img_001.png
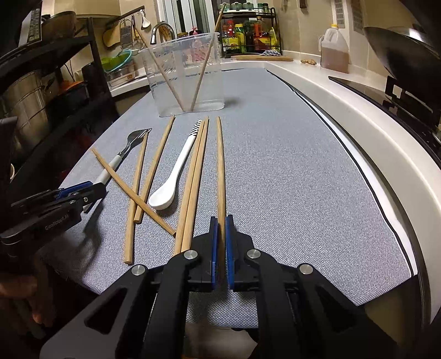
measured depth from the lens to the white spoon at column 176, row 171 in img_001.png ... 176mm
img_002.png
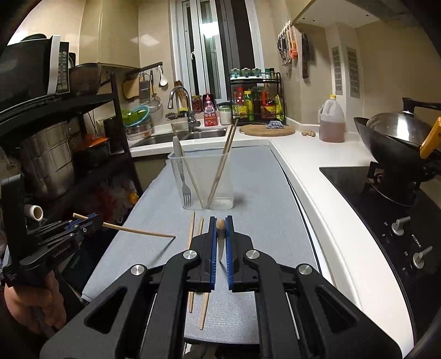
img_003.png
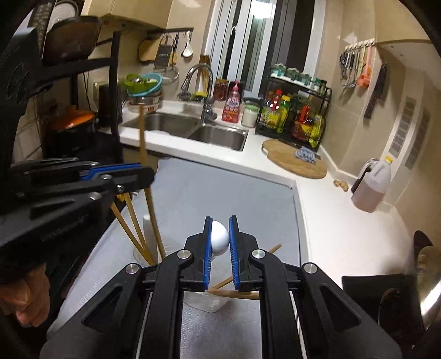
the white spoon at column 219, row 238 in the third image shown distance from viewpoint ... 110mm
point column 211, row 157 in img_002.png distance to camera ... 373mm
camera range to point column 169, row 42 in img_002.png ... 1048mm
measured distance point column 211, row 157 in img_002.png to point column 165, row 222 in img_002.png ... 203mm
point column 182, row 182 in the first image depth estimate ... 170mm
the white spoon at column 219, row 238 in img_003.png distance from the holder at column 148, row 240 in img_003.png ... 147mm
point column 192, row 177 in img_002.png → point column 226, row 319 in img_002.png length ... 317mm
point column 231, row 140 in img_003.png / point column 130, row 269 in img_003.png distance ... 959mm
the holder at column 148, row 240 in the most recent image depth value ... 208mm
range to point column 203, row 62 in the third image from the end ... 247mm
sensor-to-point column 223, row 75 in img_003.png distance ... 1058mm
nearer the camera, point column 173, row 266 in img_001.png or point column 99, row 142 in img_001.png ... point column 173, row 266 in img_001.png
